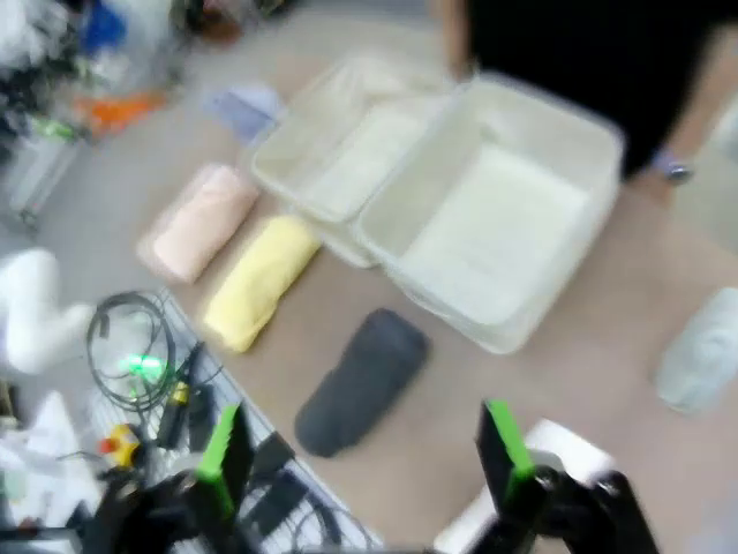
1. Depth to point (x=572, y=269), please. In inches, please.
19.8 inches.
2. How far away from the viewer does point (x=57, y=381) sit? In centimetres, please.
193.0 centimetres.
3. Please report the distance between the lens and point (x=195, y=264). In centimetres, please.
72.6 centimetres.
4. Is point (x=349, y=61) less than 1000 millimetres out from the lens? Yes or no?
Yes.
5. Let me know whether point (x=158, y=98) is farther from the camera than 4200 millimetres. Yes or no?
No.
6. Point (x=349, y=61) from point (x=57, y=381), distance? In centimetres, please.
241.6 centimetres.
